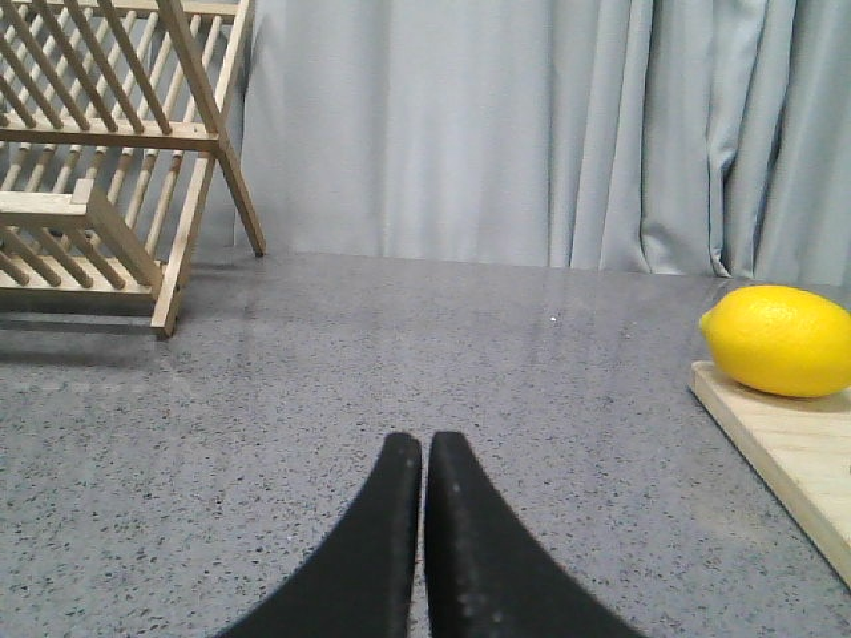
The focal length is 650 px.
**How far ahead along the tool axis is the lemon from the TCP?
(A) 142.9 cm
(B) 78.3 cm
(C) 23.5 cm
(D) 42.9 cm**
C

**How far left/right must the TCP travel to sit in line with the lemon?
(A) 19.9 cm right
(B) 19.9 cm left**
A

